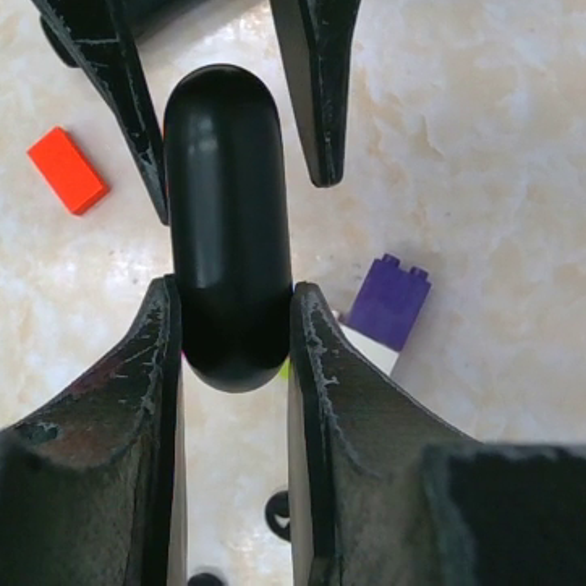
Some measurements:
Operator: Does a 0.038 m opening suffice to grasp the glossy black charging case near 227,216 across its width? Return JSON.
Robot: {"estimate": true}
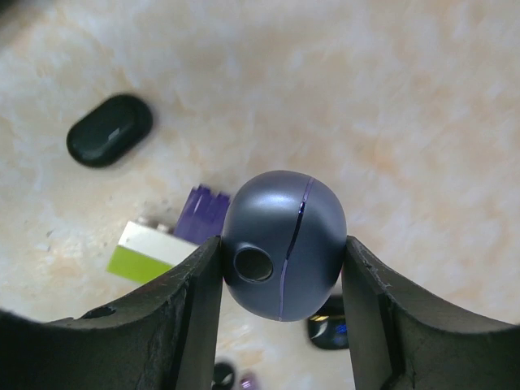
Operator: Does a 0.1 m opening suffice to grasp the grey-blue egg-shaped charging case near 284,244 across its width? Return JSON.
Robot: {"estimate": true}
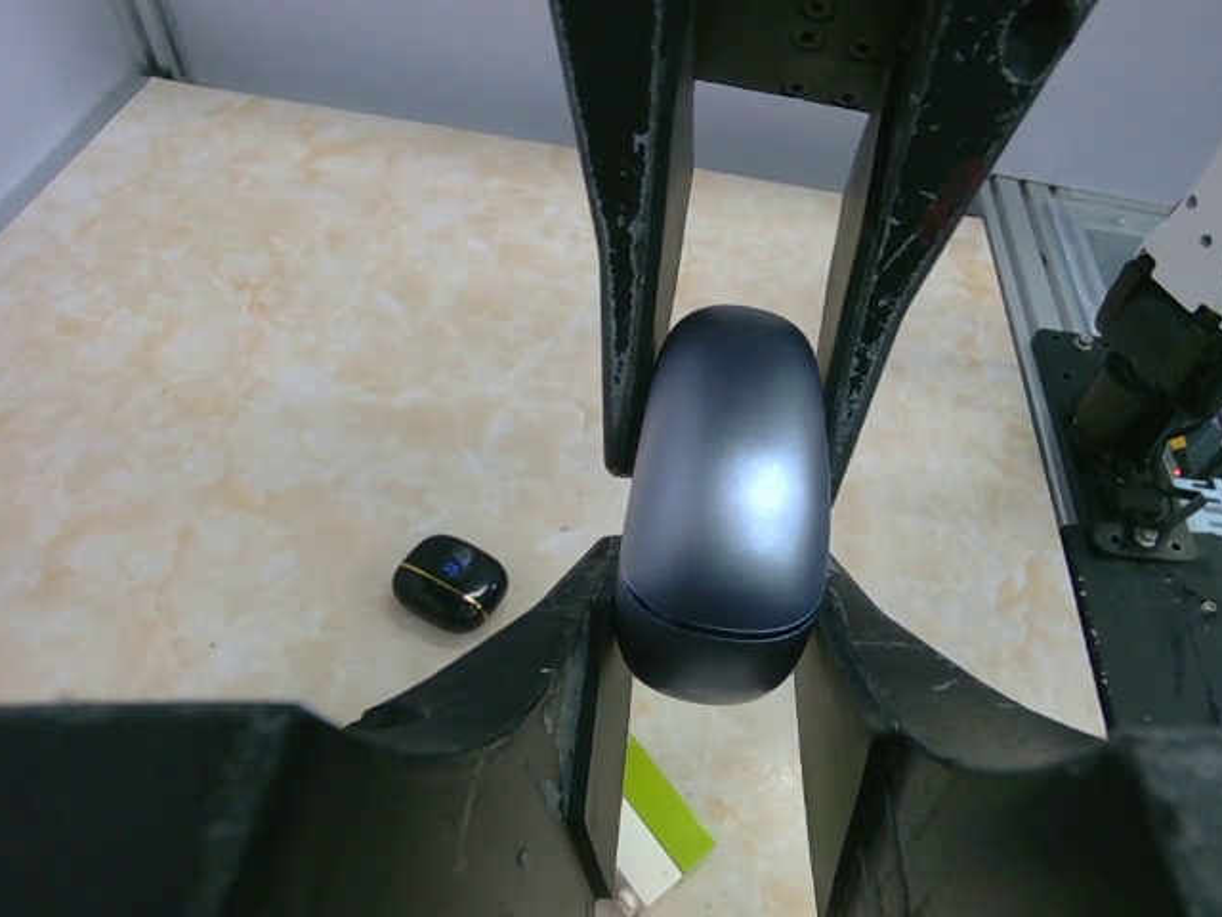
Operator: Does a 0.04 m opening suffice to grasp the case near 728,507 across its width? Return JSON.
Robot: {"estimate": true}
